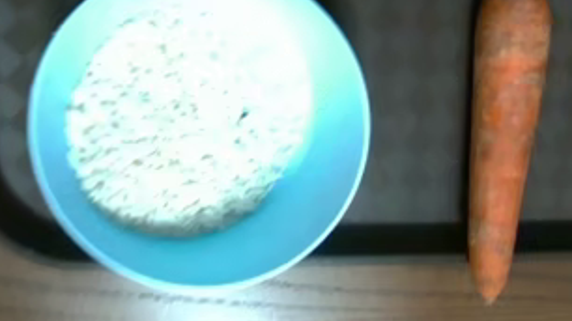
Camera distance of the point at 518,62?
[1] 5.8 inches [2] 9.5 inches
2
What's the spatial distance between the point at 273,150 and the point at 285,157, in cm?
0.6 centimeters
